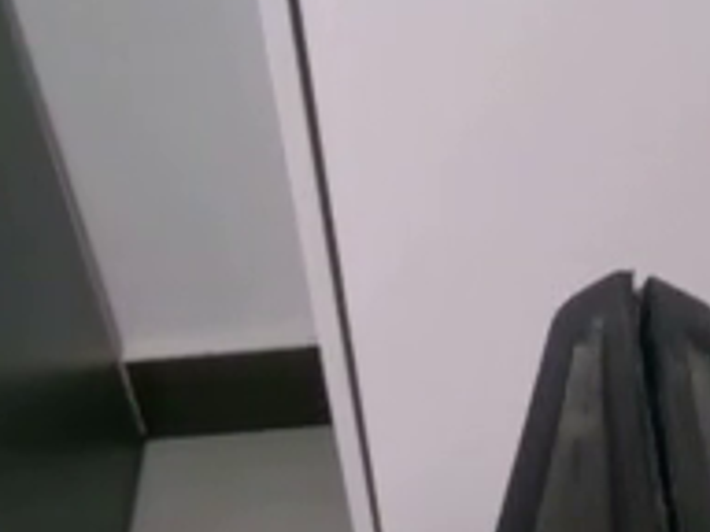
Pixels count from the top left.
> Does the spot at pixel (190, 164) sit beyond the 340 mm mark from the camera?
Yes.
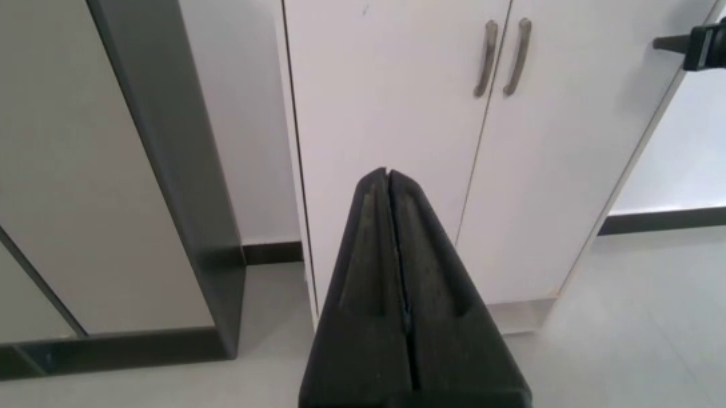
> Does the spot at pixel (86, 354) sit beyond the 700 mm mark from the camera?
Yes.
